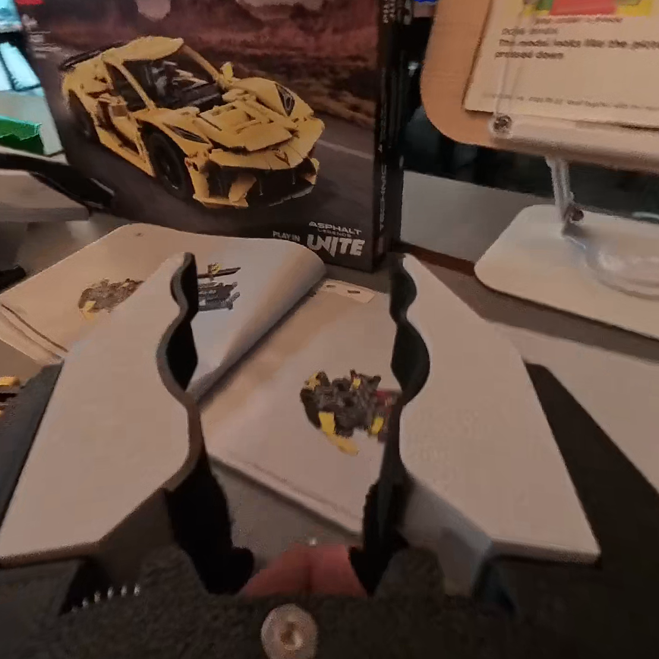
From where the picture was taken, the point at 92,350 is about 9.2 cm away.
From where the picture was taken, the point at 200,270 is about 42.8 cm away.
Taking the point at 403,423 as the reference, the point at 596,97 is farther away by 20.5 cm.
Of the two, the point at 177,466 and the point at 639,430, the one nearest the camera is the point at 177,466.
